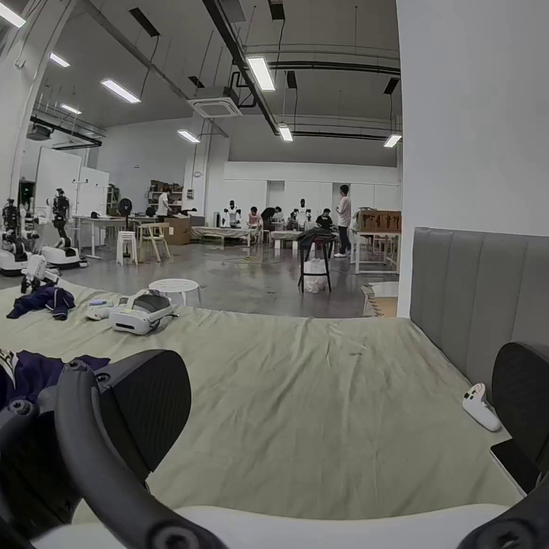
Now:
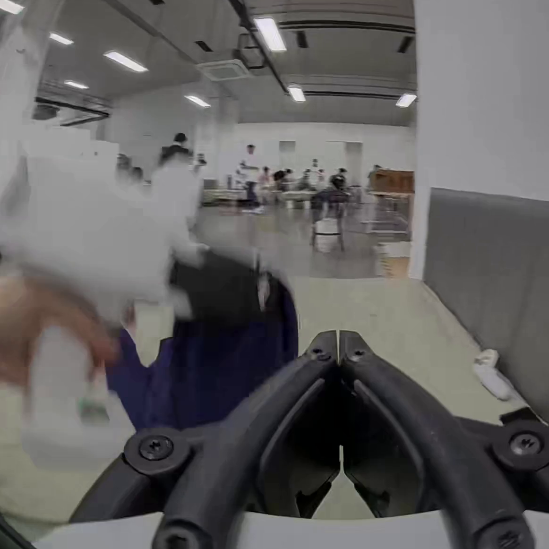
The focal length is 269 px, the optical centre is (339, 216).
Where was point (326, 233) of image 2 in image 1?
[313, 273]
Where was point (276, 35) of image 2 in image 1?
[267, 75]
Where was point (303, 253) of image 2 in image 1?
[292, 294]
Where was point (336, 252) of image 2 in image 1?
[324, 292]
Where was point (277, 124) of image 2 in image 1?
[266, 163]
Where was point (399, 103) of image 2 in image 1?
[386, 144]
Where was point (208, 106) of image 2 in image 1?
[198, 142]
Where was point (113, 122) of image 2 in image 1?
[104, 150]
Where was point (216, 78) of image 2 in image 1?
[207, 114]
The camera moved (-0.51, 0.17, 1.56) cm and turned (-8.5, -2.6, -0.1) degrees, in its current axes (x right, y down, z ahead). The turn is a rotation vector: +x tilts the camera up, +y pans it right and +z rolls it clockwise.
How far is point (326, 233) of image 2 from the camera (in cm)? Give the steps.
In image 1: (313, 273)
Lens distortion: small
Corrected for the turn = (313, 273) rotated by (8.5, 2.6, 0.1) degrees = (326, 232)
Disparity in y = 232 - 233 = -1 px, too small to triangulate
Estimated depth ≈ 323.6 cm
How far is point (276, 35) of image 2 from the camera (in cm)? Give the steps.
In image 1: (267, 75)
Lens distortion: too large to triangulate
Estimated depth ≈ 397.4 cm
